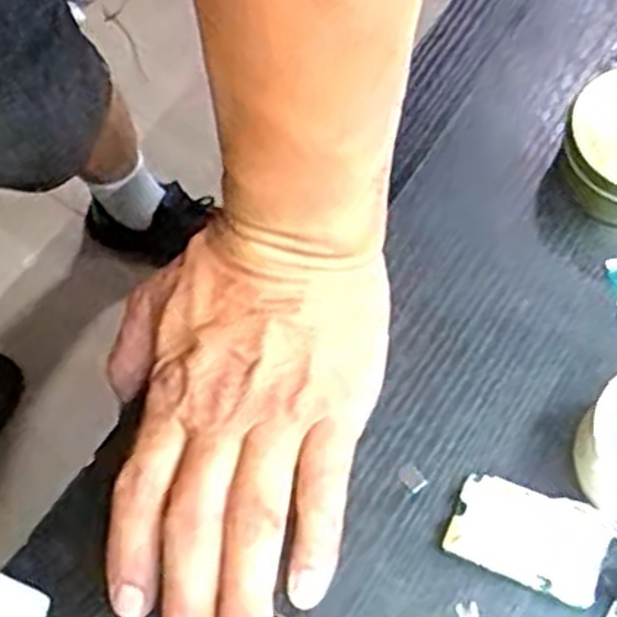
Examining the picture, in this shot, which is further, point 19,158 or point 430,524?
point 19,158

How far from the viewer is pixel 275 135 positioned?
12.59 inches

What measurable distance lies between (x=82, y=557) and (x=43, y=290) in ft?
3.08

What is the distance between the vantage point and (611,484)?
0.36m

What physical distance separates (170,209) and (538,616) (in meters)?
0.88

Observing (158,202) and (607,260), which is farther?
(158,202)

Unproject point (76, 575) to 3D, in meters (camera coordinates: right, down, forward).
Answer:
(-0.094, 0.109, 0.382)

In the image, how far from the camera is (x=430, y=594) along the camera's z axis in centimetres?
35.9

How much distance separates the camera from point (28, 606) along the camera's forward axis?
0.38 metres

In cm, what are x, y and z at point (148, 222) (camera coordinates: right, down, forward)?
(-20.1, -10.8, 117.3)

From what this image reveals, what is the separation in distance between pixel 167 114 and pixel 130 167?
40.3 centimetres

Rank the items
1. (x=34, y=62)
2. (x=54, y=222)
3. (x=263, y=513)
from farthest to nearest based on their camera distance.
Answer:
1. (x=54, y=222)
2. (x=34, y=62)
3. (x=263, y=513)

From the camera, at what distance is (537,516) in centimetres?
35.7

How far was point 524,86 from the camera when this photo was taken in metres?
0.47

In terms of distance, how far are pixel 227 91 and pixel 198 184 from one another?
1.15m

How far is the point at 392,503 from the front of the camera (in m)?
0.38

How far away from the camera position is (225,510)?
35.2 cm

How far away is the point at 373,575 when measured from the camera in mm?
365

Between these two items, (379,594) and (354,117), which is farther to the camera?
(379,594)

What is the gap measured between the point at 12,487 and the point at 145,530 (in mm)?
919

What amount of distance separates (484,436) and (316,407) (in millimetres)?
79

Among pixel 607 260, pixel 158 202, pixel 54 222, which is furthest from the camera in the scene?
pixel 54 222

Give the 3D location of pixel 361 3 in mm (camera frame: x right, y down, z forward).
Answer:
(17, -97, 289)
